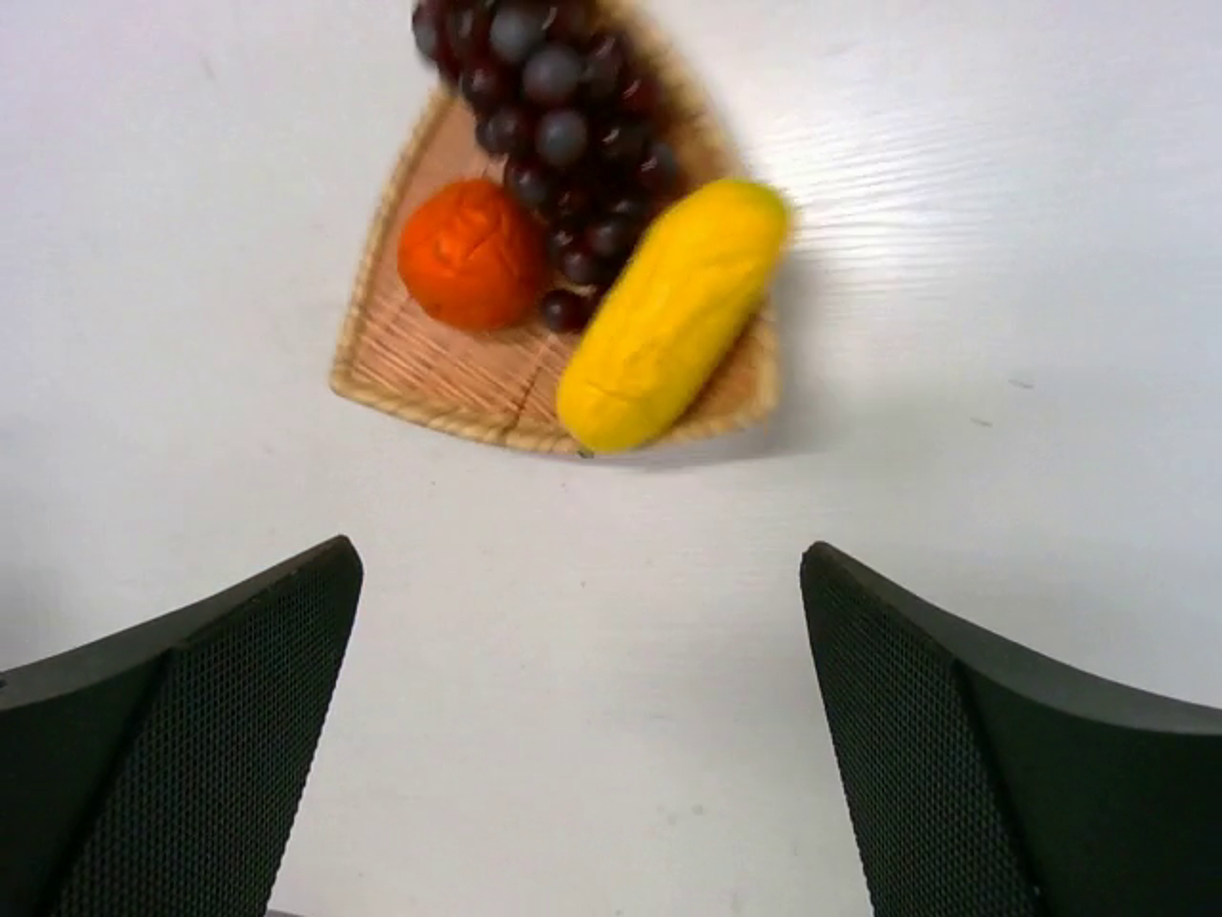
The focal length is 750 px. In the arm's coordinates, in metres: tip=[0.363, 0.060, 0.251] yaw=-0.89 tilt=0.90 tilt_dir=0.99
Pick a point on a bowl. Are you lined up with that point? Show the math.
Bowl: at (430, 384)
Spot straight below the gripper: (764, 486)
Error right in the image ≈ -0.171 m
Error up in the image ≈ 0.050 m
Image right, in the arm's axes = (cos(yaw), sin(yaw)) = (cos(-0.89), sin(-0.89)) = (0.629, -0.777)
Image up, in the arm's axes = (-sin(yaw), cos(yaw)) = (0.777, 0.629)
Move = error right × image right + error up × image up = -0.171 × (0.629, -0.777) + 0.050 × (0.777, 0.629) = (-0.069, 0.164) m
Target = tip + move = (0.363, 0.060) + (-0.069, 0.164) = (0.294, 0.224) m
Distance to move = √((-0.069)² + 0.164²) = 0.178 m
Lined up (within 0.02 m)? 0.178 ≥ 0.02, so no
